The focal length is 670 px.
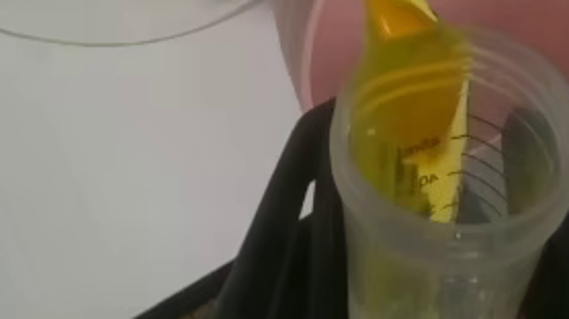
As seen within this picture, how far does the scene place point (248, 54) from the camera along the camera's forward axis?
0.888ft

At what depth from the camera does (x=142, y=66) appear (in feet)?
0.828

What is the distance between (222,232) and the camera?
0.353 meters

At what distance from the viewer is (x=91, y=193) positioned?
290 millimetres

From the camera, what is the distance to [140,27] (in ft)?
0.786

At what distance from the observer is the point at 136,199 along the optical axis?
30.5cm

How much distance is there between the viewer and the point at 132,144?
279 mm

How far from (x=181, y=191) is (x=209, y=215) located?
28mm

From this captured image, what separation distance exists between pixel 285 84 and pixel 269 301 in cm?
21.7

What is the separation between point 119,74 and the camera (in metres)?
0.251

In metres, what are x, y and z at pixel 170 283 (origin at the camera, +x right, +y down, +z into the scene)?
(-0.059, 0.066, 0.366)

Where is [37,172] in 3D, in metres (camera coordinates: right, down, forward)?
(-0.093, 0.005, 0.268)

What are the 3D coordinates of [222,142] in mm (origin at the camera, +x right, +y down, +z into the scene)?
(-27, -8, 302)

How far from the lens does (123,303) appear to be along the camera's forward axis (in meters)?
0.361
